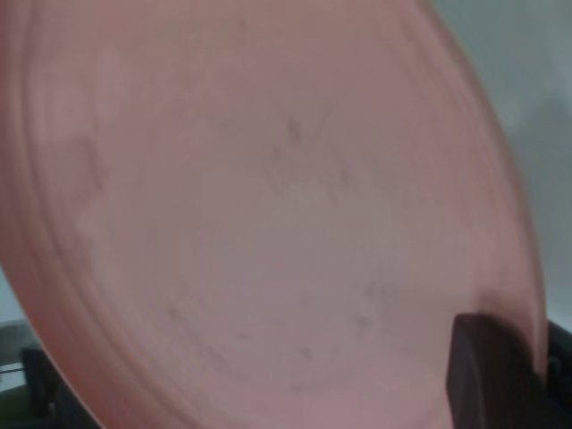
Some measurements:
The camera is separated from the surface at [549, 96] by 19.4 centimeters.
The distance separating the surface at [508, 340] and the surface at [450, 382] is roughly 1.5 centimeters.
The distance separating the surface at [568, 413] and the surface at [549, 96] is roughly 12.6 centimeters.
